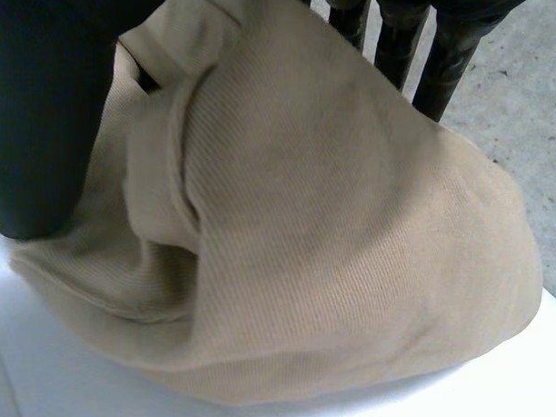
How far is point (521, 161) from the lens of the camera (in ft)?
1.54

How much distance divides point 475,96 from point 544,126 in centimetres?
9.3

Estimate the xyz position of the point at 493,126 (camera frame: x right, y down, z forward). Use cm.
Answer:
(29.5, -11.2, 48.5)

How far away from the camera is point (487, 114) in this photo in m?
0.49

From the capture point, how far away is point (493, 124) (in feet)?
1.59

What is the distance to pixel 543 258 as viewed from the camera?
46.5cm

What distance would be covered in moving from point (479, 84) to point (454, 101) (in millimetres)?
37

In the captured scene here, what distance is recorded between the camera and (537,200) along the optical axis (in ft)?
1.52

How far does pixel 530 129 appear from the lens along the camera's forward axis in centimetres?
46.2

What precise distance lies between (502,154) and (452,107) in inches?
3.73

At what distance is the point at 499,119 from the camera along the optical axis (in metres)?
0.48

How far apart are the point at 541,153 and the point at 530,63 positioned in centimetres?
11.8

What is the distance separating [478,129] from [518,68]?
87mm

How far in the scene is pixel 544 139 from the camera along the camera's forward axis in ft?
1.49

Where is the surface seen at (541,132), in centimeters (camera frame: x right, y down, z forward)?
(33.8, -9.8, 45.4)

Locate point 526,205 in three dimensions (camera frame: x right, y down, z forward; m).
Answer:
(0.328, -0.004, 0.470)

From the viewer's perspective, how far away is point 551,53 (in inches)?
17.38
